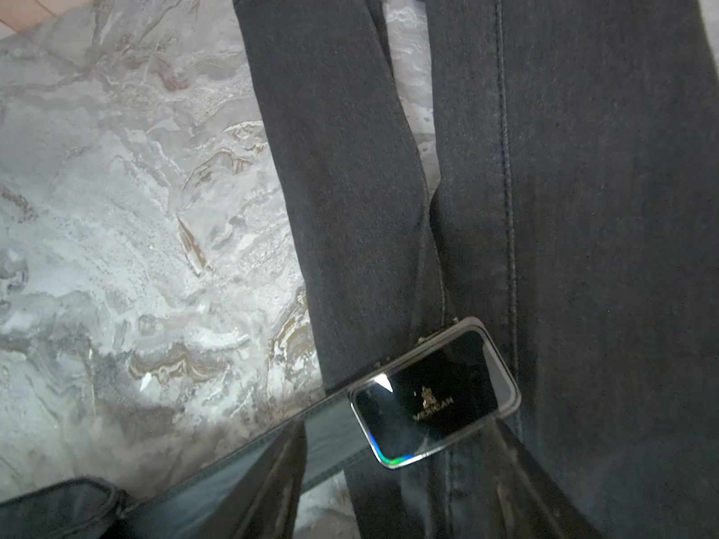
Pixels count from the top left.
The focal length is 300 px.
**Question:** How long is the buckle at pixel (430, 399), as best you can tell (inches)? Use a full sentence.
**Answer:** The true length of the buckle at pixel (430, 399), not its pixel size, is 3 inches.

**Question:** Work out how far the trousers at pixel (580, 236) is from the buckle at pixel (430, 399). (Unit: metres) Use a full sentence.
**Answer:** The distance separating the trousers at pixel (580, 236) and the buckle at pixel (430, 399) is roughly 0.10 metres.

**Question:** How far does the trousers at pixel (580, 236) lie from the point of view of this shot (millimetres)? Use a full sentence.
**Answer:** The trousers at pixel (580, 236) lies at roughly 141 millimetres from the camera.

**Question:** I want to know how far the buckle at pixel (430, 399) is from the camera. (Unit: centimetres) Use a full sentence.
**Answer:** The buckle at pixel (430, 399) has a depth from the camera of 13 centimetres.

